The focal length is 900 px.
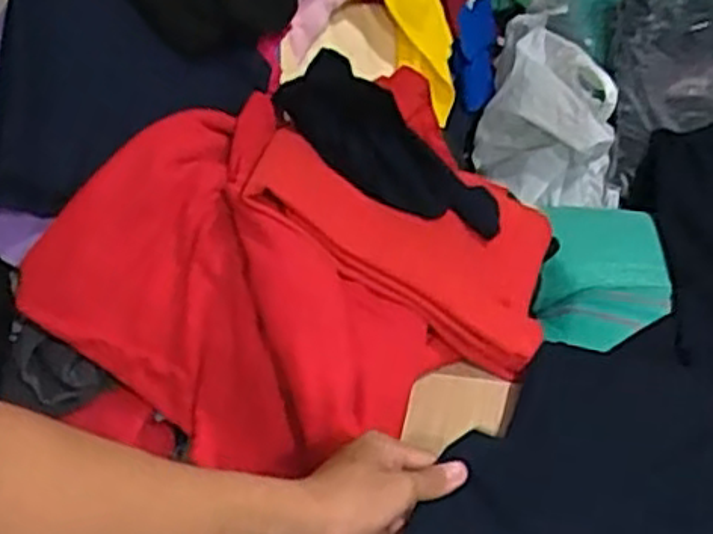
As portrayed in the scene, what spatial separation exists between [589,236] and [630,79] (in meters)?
0.450

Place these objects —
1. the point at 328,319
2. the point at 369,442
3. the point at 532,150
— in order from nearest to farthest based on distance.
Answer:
1. the point at 369,442
2. the point at 328,319
3. the point at 532,150

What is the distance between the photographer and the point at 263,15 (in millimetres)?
1010

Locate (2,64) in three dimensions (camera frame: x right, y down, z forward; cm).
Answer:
(-35.5, -20.4, 89.0)

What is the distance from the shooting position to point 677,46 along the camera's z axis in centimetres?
166.6

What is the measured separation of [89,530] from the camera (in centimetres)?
46.8

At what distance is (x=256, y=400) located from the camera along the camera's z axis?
83.6 cm

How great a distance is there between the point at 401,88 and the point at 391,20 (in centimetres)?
9.7

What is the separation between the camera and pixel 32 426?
0.456m

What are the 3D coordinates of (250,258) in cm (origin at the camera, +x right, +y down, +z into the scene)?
(-10.0, -0.8, 84.2)

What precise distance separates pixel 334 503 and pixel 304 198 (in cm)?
48.3

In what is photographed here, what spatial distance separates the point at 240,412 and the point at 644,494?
0.363 metres

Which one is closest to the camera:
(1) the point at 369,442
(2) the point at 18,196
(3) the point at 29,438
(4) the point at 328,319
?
(3) the point at 29,438

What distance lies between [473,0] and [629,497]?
3.524 feet

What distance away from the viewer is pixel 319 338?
79.8 centimetres

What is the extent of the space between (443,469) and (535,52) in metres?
0.942

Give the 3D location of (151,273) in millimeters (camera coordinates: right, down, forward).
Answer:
(-204, 7, 888)

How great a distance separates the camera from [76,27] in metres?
0.912

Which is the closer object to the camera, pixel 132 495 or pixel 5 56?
pixel 132 495

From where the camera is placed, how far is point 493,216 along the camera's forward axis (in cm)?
106.8

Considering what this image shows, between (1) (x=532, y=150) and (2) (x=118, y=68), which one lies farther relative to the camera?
(1) (x=532, y=150)

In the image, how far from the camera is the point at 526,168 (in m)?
1.454

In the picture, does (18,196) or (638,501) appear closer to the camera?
(638,501)
